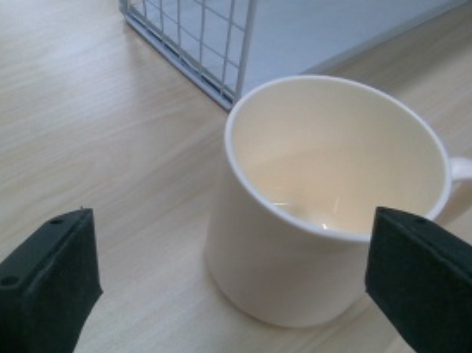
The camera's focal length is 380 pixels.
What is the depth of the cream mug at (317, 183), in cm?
16.9
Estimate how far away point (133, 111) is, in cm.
27.2
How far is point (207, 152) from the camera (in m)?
0.253
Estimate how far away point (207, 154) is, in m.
0.252
